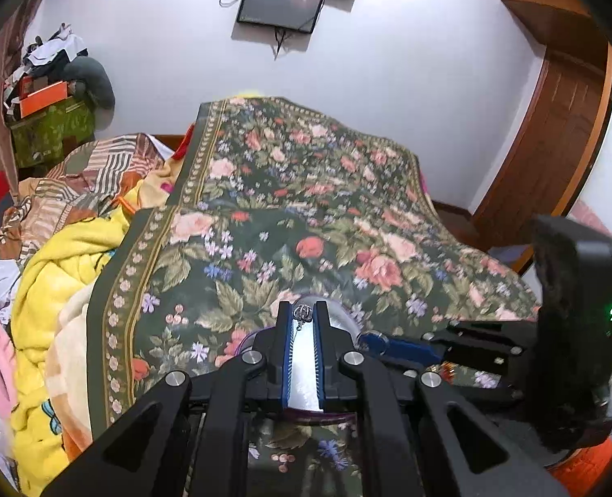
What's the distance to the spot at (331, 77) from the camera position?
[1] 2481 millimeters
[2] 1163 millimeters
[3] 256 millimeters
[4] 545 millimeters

2

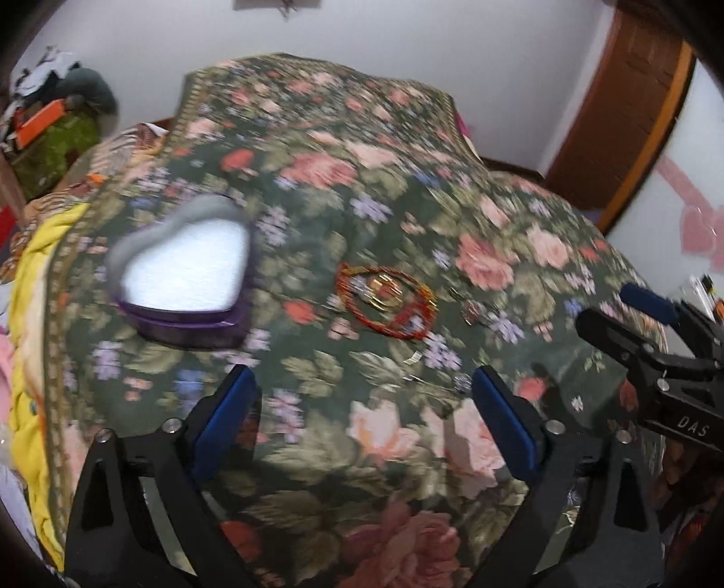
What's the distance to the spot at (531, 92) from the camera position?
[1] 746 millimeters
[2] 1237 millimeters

2

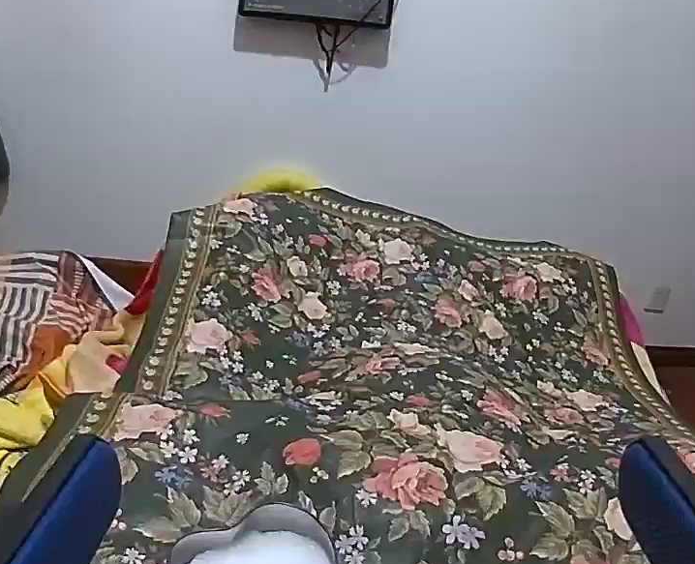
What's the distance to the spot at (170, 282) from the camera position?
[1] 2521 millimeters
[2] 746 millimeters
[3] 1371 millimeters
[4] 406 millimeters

2

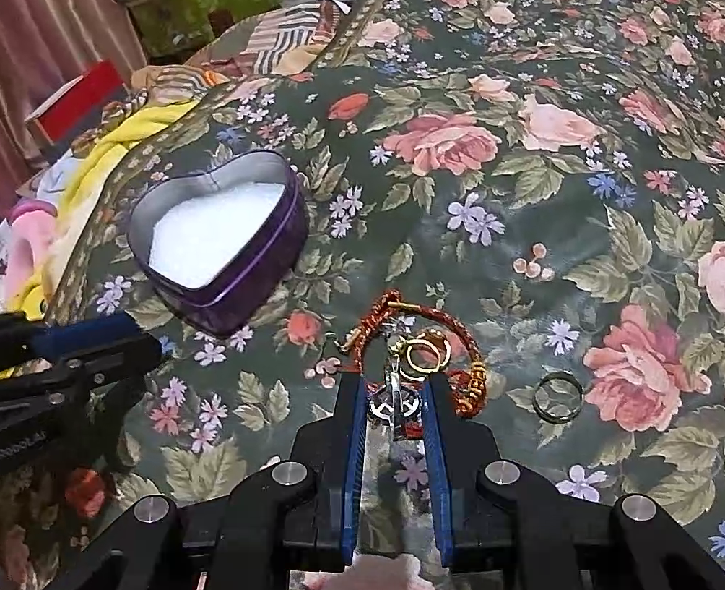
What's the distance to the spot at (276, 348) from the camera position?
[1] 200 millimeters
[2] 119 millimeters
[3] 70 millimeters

1

